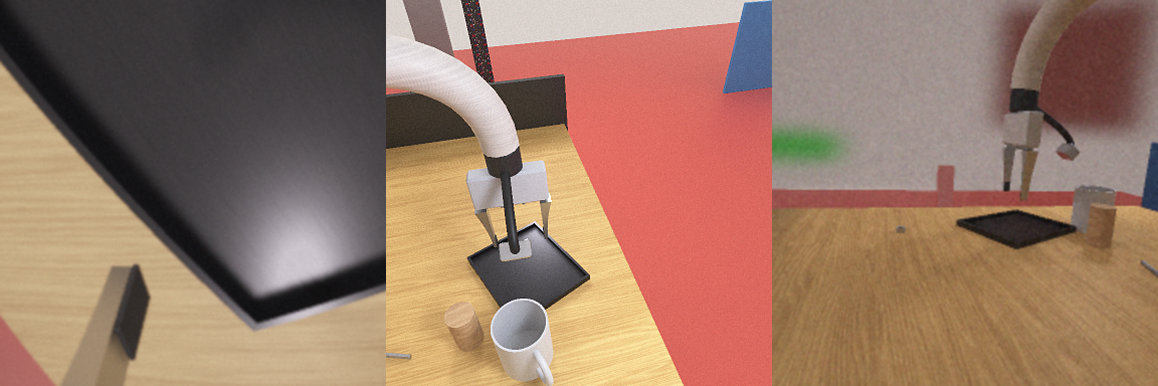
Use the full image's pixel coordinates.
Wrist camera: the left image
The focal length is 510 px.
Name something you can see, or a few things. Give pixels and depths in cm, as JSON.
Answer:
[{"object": "tray", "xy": [300, 36], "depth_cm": 14.6}]

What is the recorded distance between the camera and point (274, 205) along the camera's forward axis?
192mm

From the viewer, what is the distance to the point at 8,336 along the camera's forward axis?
1.90 m

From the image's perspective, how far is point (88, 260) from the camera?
9.44 inches

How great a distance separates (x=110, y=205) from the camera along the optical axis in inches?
8.37
